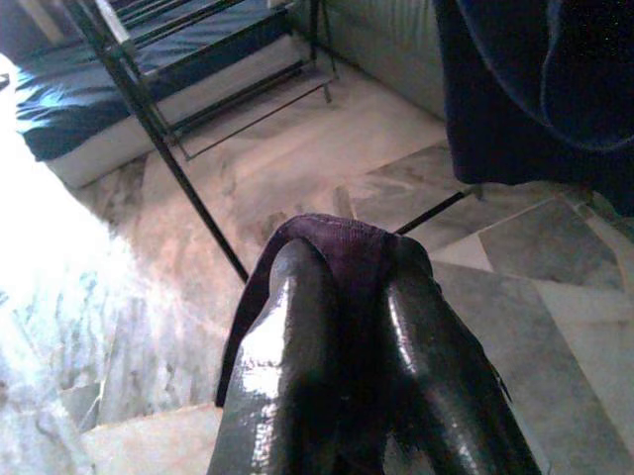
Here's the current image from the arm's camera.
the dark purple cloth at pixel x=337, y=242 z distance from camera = 7.8 cm
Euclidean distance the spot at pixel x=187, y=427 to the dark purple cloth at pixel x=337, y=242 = 74.7 cm
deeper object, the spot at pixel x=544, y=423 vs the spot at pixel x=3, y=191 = the spot at pixel x=3, y=191
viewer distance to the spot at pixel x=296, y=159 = 102.4 cm
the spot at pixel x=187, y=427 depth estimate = 70.3 cm
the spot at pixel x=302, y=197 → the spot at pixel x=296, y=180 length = 5.9 cm
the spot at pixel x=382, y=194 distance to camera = 90.5 cm
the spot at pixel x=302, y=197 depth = 94.8 cm
